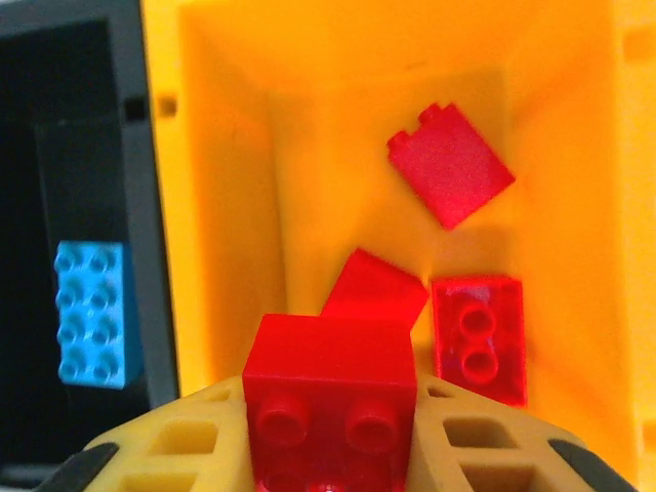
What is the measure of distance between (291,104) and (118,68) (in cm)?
8.0

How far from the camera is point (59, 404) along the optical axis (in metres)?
0.20

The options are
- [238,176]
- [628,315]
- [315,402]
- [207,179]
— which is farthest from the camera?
[238,176]

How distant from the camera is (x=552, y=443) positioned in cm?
6.1

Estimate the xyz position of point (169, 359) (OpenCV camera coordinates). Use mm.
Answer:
(-43, 31, 111)

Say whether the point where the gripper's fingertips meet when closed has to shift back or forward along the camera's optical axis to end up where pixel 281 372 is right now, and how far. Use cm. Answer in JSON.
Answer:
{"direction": "back", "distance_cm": 1.9}

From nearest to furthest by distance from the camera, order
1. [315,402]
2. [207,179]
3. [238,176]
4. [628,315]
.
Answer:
1. [315,402]
2. [628,315]
3. [207,179]
4. [238,176]

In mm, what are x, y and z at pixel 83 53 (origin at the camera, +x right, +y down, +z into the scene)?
(-76, -61, 126)

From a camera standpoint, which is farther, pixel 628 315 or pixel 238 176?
pixel 238 176

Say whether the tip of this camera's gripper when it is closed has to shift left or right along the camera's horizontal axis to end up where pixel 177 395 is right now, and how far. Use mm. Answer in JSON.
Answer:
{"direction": "left", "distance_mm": 42}

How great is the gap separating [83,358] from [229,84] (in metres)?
0.14

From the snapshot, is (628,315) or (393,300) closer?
(628,315)

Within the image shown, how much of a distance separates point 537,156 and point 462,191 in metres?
0.03

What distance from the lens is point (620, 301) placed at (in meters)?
0.10

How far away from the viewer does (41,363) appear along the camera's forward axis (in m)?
0.19

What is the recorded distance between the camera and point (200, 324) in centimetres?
10.9

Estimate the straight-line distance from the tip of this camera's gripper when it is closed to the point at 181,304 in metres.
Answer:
0.05

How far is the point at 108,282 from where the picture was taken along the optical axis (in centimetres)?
17.7

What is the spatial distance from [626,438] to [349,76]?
0.15 metres

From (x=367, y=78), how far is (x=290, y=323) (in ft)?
0.39

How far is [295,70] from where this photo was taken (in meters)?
0.15

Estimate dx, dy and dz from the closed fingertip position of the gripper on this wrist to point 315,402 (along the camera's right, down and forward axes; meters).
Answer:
(-0.003, -0.007, -0.019)

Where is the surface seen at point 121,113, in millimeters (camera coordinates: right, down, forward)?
(-55, -37, 109)

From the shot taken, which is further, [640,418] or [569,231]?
[569,231]

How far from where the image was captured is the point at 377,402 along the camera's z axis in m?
0.07

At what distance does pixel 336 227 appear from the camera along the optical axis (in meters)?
0.18

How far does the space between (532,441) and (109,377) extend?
174 mm
